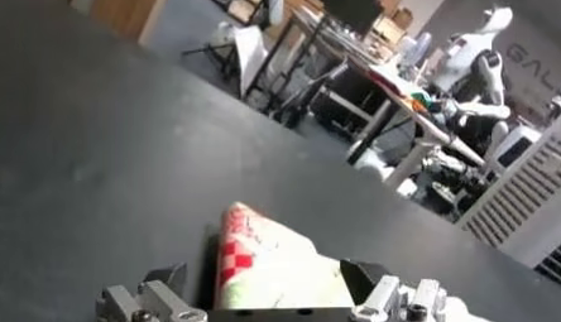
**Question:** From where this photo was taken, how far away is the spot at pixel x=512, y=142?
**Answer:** 205.8 centimeters.

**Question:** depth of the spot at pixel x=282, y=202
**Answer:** 41.1 centimeters.

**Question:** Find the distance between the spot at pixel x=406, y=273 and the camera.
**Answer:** 45.2 centimeters.

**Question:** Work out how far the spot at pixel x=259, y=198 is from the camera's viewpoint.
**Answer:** 38.7 centimeters.

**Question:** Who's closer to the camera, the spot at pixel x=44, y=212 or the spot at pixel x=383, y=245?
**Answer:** The spot at pixel x=44, y=212.

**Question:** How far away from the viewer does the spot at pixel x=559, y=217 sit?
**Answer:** 132.1 centimeters.

